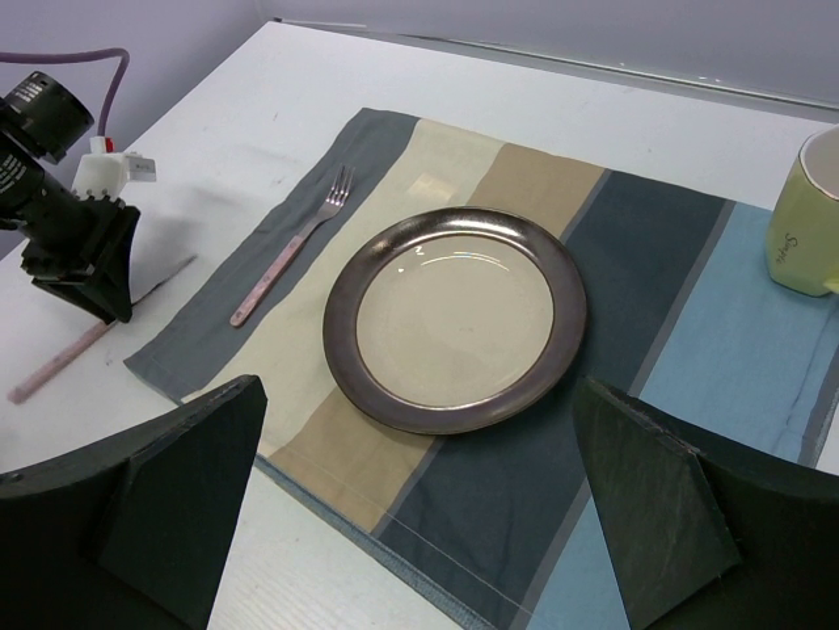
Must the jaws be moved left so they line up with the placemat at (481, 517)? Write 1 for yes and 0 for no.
0
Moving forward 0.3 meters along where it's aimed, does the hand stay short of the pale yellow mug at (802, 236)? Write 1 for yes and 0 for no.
0
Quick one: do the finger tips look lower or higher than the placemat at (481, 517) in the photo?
higher
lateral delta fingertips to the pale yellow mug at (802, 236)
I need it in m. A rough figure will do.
0.27 meters right
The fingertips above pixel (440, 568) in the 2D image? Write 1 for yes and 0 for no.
1
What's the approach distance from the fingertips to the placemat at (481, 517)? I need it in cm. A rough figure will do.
5 centimeters
